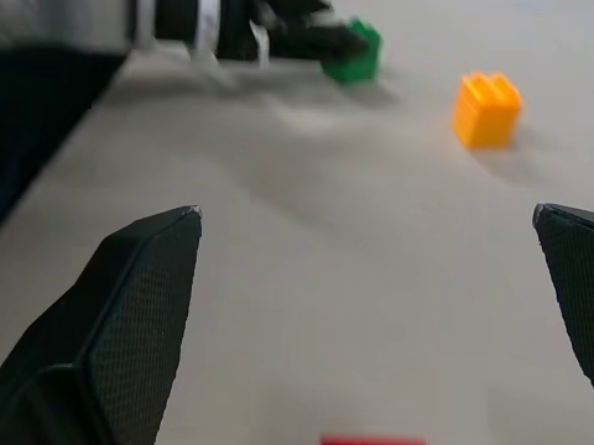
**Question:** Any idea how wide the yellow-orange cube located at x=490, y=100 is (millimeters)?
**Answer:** 44 mm

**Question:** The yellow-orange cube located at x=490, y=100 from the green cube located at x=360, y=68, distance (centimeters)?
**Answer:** 11.2 cm

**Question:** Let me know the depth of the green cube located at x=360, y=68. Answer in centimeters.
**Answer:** 39.6 cm

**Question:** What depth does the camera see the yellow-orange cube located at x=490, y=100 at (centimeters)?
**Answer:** 32.7 cm

